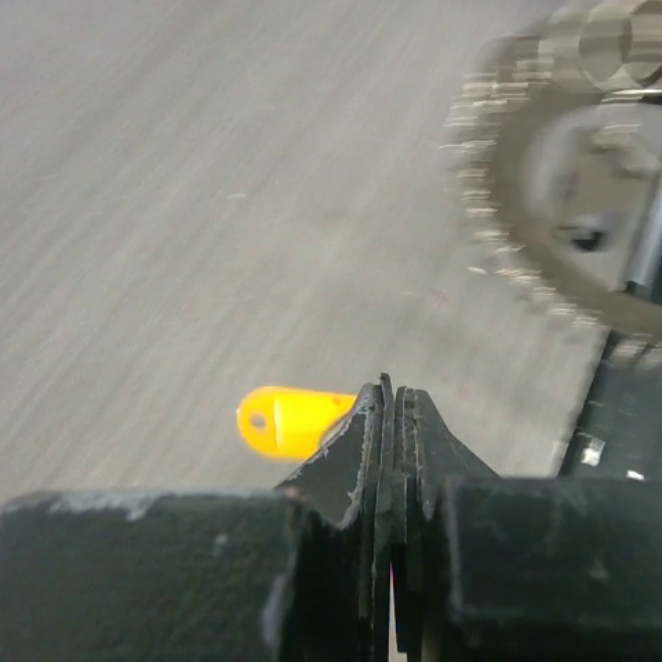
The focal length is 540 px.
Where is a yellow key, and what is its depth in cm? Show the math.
Location: (286, 421)
Edge pixels: (290, 460), (298, 389)
Apparent span = √((298 - 290)² + (460 - 389)²) = 71 px
Real span ≈ 2.2 cm
Depth = focal length · real span / apparent span = 540 · 2.2 / 71 = 16.7 cm
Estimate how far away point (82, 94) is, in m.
0.46
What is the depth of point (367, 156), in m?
0.43
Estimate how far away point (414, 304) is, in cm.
37.6
